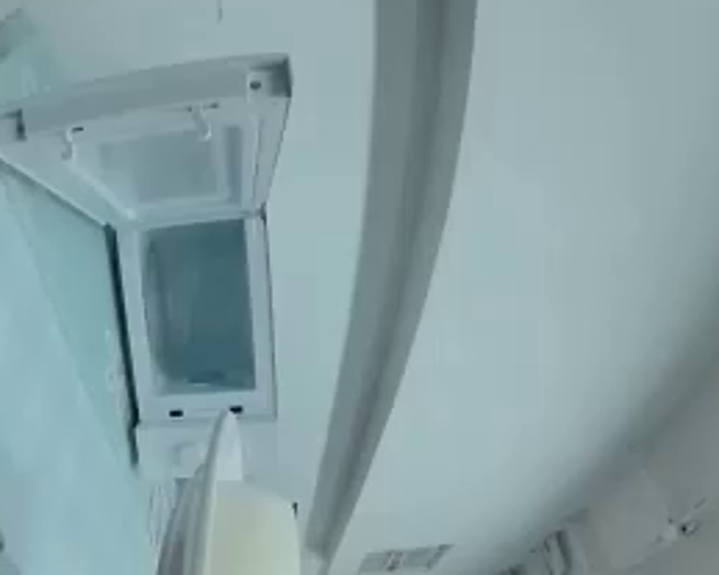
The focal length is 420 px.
**Question:** Where along the depth axis is point (167,362), counting from the camera?
**Answer:** 0.69 m

**Question:** Where along the depth axis is point (423,404), counting from the camera?
**Answer:** 1.50 m

**Question:** Where along the depth axis is point (151,295), counting from the camera?
**Answer:** 0.64 m

**Question:** Where along the depth axis is point (423,523), counting from the camera?
**Answer:** 2.06 m

**Question:** Where along the depth axis is point (534,381), counting from the camera?
**Answer:** 1.62 m

**Question:** Where along the depth axis is point (198,193), counting from the camera?
**Answer:** 0.54 m

**Question:** Quick check: how far is point (167,362) from point (423,523)?
**Answer:** 1.88 m

**Question:** Estimate how far from the lens point (317,534) is.
**Answer:** 2.13 m

